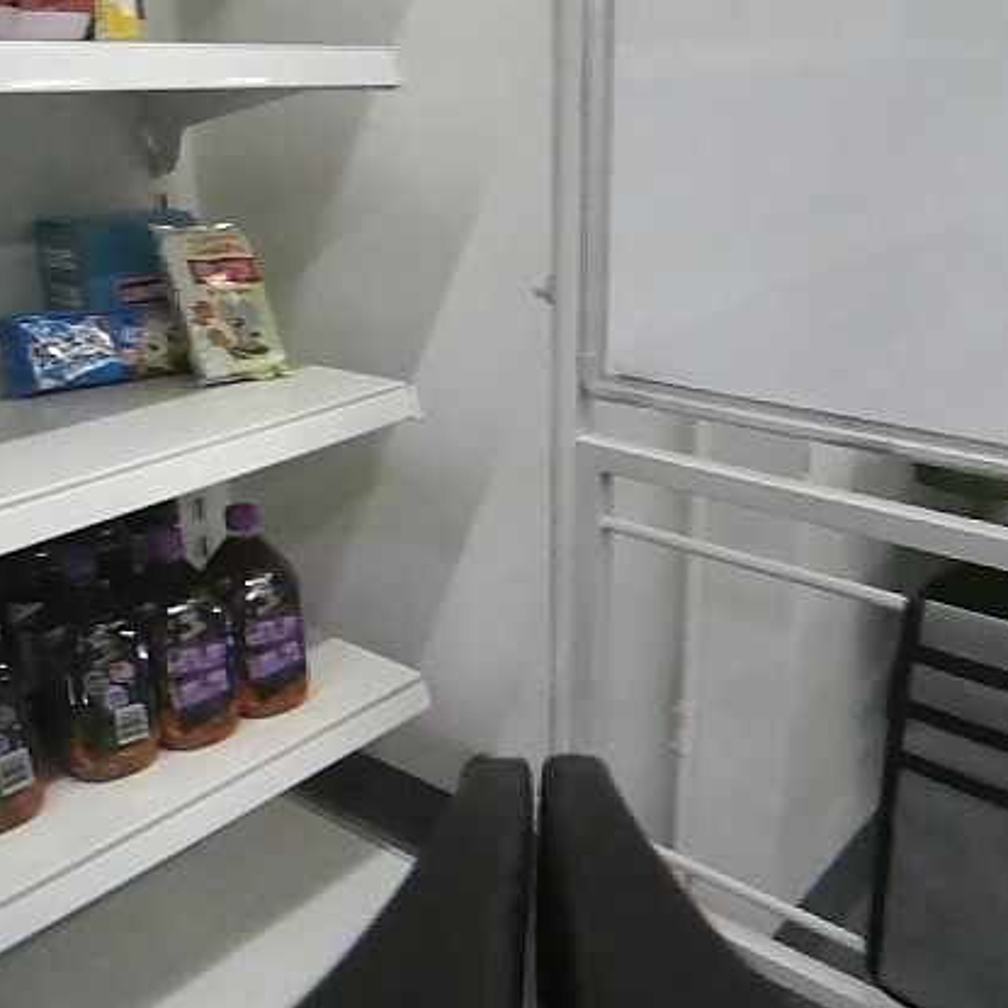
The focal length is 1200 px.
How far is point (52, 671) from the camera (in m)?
0.993
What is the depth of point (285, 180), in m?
1.388
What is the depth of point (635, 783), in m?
1.357
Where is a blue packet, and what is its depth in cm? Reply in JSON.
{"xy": [54, 350], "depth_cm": 109.3}
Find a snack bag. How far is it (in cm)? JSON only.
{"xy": [210, 261], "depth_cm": 113.0}
